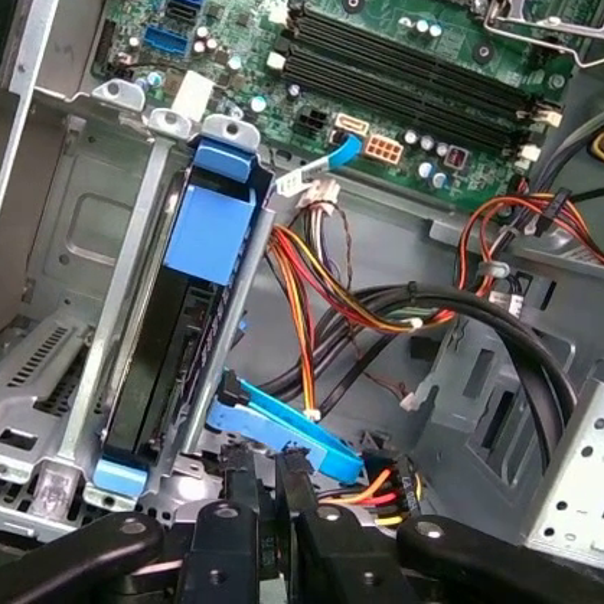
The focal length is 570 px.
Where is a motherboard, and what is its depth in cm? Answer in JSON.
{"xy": [330, 23], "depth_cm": 29.6}
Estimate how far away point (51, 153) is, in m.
0.295
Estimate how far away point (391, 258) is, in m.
0.334
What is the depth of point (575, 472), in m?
0.186
